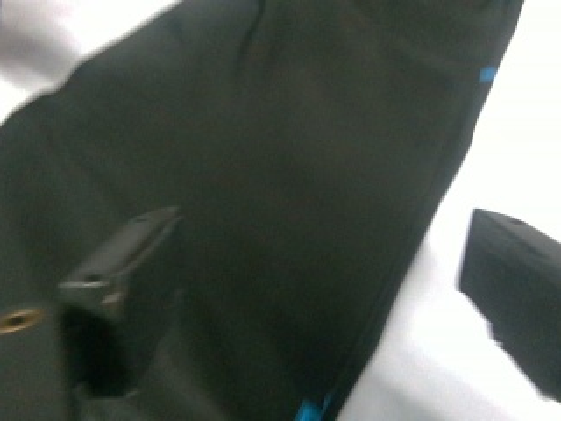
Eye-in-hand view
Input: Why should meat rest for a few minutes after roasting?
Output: Resting helps the meat keep its juices when it's cut.
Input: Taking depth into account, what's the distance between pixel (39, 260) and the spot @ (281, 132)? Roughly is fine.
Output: Approximately 5 inches
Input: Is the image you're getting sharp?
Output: No, it's rather blurry and soft.
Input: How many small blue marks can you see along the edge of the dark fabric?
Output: I can see two small blue marks along its edge.
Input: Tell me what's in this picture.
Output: A large piece of dark fabric with small blue marks on its edge lies on a white surface, with dark gripper parts showing at the left and right.
